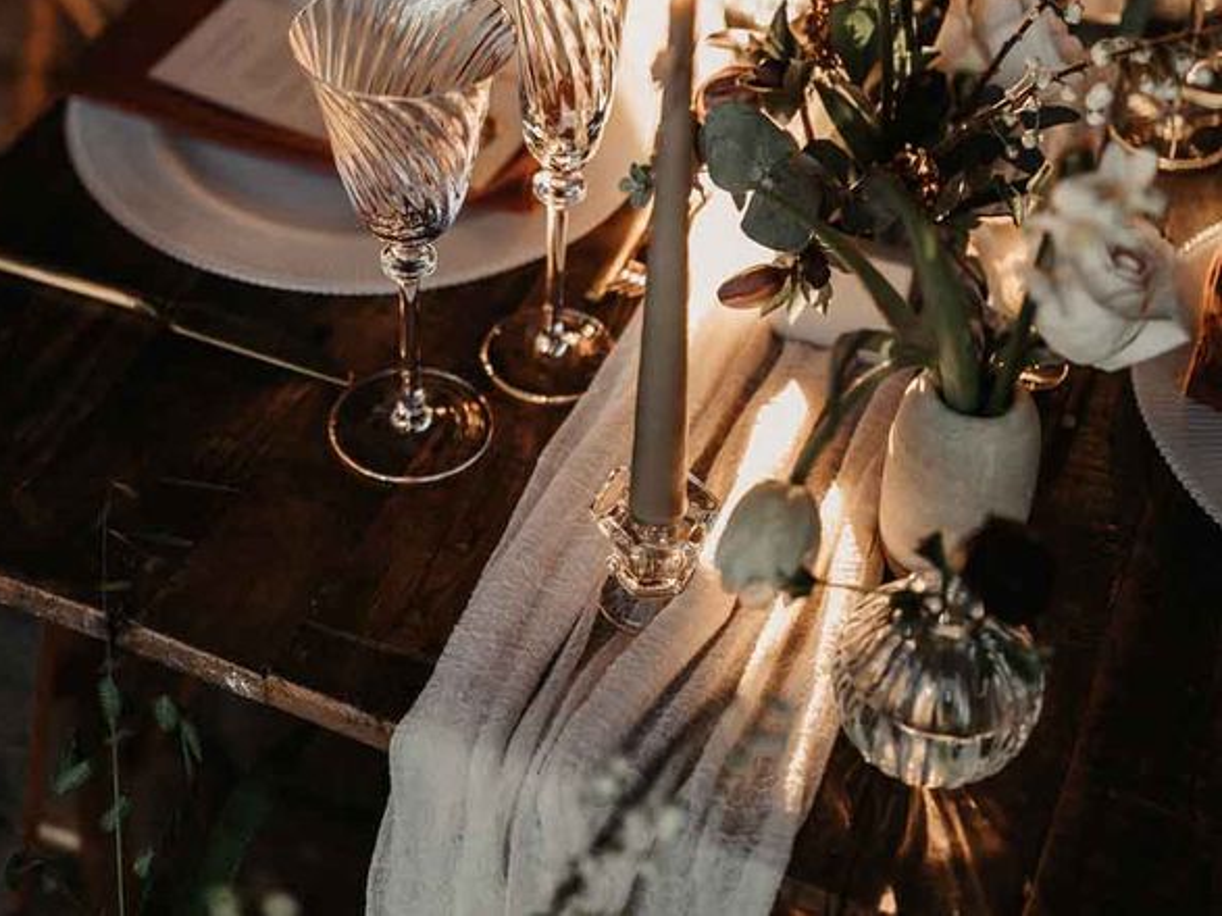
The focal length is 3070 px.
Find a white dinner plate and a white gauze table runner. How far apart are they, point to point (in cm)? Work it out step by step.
White dinner plate: pixel (313, 198), depth ≈ 150.4 cm
White gauze table runner: pixel (650, 690), depth ≈ 122.0 cm
Difference across the image ≈ 24.2 cm
Depth difference = 150.4 − 122.0 = 28.4 cm
Straight-line distance = √(difference across the image² + depth difference²) = √(24.2² + 28.4²) = 37.3 cm
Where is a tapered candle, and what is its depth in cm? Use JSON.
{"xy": [667, 290], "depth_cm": 114.7}
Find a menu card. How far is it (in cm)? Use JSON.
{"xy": [248, 82], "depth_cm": 154.5}
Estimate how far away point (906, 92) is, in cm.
130.6
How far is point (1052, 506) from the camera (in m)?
1.314
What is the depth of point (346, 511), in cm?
132.2
